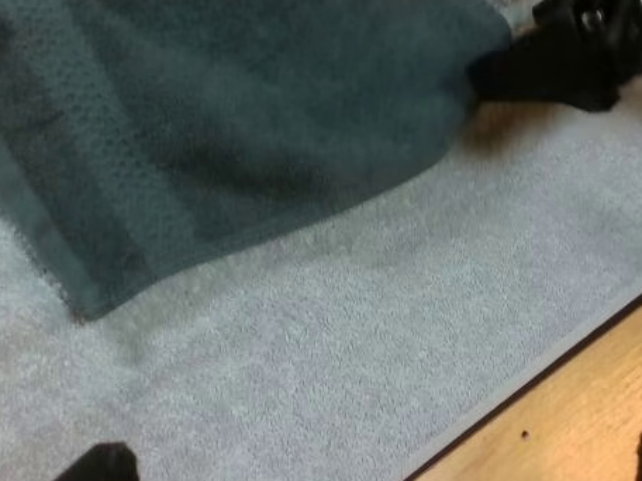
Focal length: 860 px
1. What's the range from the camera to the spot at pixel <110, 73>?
0.359 m
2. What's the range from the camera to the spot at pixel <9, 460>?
0.327 m
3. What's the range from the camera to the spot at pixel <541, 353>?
0.373 m
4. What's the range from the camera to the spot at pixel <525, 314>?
0.380 m
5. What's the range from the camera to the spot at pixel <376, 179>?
0.379 m
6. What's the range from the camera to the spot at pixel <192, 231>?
0.361 m
